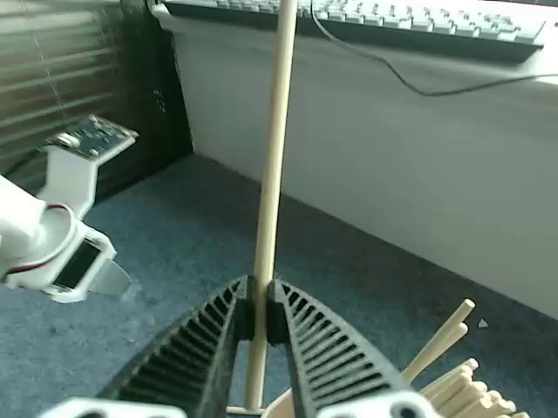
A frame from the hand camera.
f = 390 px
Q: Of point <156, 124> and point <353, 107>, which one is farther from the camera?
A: point <156, 124>
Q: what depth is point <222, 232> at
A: 25.2 in
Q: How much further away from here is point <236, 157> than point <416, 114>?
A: 13.3 in
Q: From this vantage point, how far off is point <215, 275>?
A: 22.0 in
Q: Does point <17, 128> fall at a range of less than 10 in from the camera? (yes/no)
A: no
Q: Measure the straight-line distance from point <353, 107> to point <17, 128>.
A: 19.9 in
